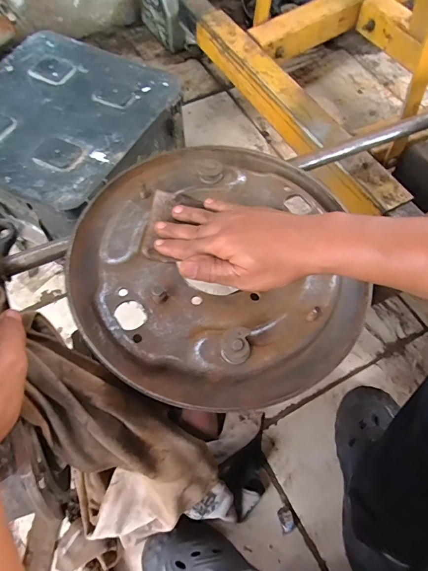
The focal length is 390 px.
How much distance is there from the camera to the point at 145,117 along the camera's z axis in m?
0.702

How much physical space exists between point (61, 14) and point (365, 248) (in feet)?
3.714

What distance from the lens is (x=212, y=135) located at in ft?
3.286

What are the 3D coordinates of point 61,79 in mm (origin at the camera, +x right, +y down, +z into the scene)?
(-291, -394, 739)

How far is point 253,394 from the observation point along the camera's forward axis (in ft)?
1.125

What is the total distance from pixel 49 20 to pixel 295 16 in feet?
2.098

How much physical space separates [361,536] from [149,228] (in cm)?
47.7

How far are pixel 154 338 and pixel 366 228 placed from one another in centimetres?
20.7

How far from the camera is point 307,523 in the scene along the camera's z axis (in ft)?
1.954

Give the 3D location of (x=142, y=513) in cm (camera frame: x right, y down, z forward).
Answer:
(-9.4, 29.8, 50.5)

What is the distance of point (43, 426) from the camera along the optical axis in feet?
1.060

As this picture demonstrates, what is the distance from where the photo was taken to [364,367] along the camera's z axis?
70.7 cm

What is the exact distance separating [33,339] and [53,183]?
0.381 metres

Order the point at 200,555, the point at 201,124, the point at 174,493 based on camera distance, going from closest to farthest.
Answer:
the point at 174,493 < the point at 200,555 < the point at 201,124

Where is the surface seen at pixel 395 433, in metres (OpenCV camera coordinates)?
(0.202, 0.164, 0.430)

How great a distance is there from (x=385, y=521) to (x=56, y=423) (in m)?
0.414

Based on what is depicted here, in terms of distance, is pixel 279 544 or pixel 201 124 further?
pixel 201 124

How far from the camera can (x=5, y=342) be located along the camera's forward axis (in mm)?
288

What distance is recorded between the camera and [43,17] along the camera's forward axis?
3.304 ft

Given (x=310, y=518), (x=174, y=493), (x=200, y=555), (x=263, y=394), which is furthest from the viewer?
(x=310, y=518)

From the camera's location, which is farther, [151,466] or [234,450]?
[234,450]

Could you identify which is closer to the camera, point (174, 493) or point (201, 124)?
point (174, 493)

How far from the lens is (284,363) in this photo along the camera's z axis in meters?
0.351
